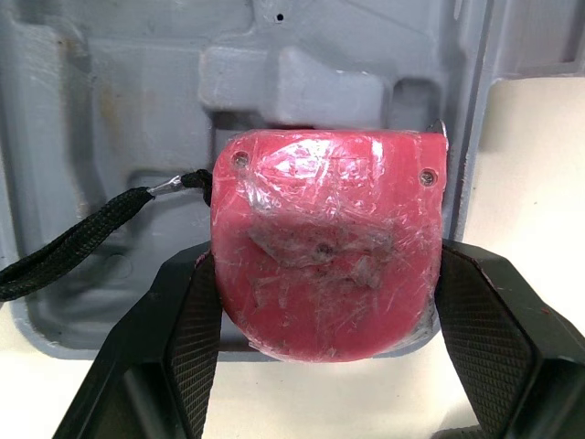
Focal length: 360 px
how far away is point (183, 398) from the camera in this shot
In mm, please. approx. 63 mm
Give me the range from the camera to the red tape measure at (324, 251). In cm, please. approx. 8.3 cm
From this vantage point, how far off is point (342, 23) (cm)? approx. 9.0 cm
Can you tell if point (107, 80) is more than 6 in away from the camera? no
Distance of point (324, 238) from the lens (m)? approx. 0.083 m
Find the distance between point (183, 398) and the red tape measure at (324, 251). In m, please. approx. 0.041 m
